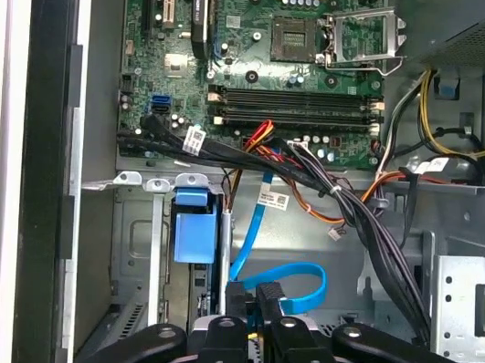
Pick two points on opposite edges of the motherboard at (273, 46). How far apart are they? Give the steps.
True size ≈ 24.5 cm
Edge pixels: (123, 38), (394, 54)
Apparent size = √((394 - 123)² + (54 - 38)²) = 271 px
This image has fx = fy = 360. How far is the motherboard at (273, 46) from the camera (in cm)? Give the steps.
Distance = focal length × true size / apparent size = 360 × 24.5 / 271 = 32.5 cm
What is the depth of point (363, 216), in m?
0.268
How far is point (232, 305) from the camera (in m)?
0.143
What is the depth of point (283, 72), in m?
0.339
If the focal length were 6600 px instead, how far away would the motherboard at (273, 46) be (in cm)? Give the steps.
Distance = focal length × true size / apparent size = 6600 × 24.5 / 271 = 596.7 cm
